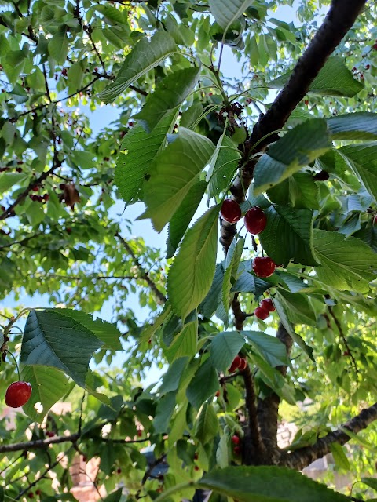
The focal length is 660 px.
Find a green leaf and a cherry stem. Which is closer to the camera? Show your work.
Green leaf: at (194, 265), depth ≈ 51.0 cm
Cherry stem: at (16, 364), depth ≈ 57.5 cm
Comparison: 51.0 < 57.5
Closer to the camera: green leaf
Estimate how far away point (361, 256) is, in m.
0.58
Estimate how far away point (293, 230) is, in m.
0.54
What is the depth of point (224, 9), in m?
0.55
